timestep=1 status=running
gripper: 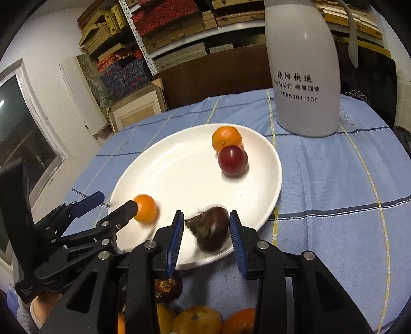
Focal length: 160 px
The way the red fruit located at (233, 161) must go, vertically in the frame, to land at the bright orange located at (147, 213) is down.
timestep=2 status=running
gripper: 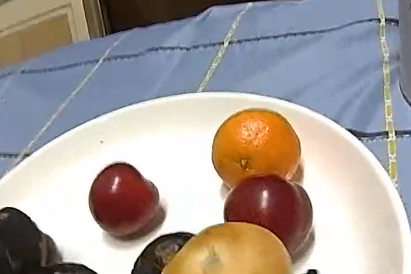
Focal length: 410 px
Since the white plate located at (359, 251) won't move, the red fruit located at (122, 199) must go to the right in the image to meet it.
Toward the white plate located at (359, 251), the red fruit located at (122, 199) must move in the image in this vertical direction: down.
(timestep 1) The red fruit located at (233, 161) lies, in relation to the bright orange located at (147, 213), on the right side of it in the image.
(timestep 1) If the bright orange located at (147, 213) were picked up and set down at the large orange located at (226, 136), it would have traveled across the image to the right.
